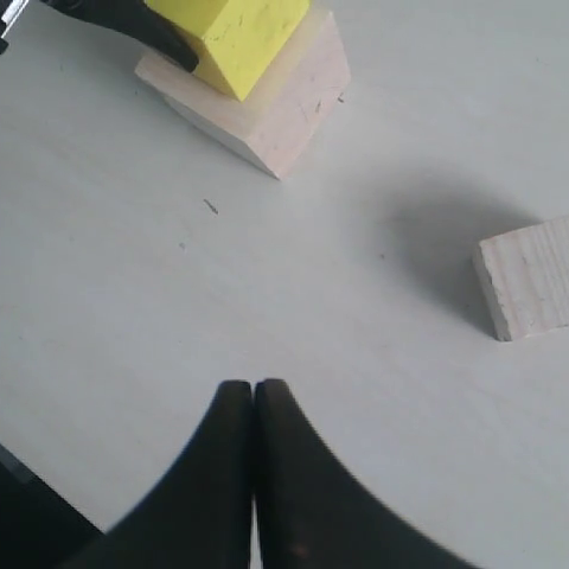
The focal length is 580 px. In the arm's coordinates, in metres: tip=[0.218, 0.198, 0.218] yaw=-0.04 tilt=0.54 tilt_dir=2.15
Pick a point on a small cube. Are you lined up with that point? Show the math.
Small cube: pixel (544, 275)
Spot straight below the gripper: (371, 348)
Error right in the picture ≈ 0.084 m
Error up in the picture ≈ 0.041 m
Picture right, in the arm's axes = (cos(yaw), sin(yaw)) = (cos(-0.04), sin(-0.04)) = (0.999, -0.040)
Picture up, in the arm's axes = (-sin(yaw), cos(yaw)) = (0.040, 0.999)
Move = error right × picture right + error up × picture up = 0.084 × (0.999, -0.040) + 0.041 × (0.040, 0.999) = (0.086, 0.038) m
New position = tip + move = (0.218, 0.198) + (0.086, 0.038) = (0.304, 0.236) m
Length of the move = √(0.086² + 0.038²) = 0.094 m
Lined up (within 0.02 m)? 0.094 ≥ 0.02, so no
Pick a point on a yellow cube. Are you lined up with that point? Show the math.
Yellow cube: pixel (236, 36)
Spot straight below the gripper: (371, 348)
Error right in the picture ≈ -0.046 m
Error up in the picture ≈ 0.139 m
Picture right, in the arm's axes = (cos(yaw), sin(yaw)) = (cos(-0.04), sin(-0.04)) = (0.999, -0.040)
Picture up, in the arm's axes = (-sin(yaw), cos(yaw)) = (0.040, 0.999)
Move = error right × picture right + error up × picture up = -0.046 × (0.999, -0.040) + 0.139 × (0.040, 0.999) = (-0.040, 0.141) m
New position = tip + move = (0.218, 0.198) + (-0.040, 0.141) = (0.178, 0.339) m
Length of the move = √((-0.040)² + 0.141²) = 0.147 m
Lined up (within 0.02 m)? 0.147 ≥ 0.02, so no
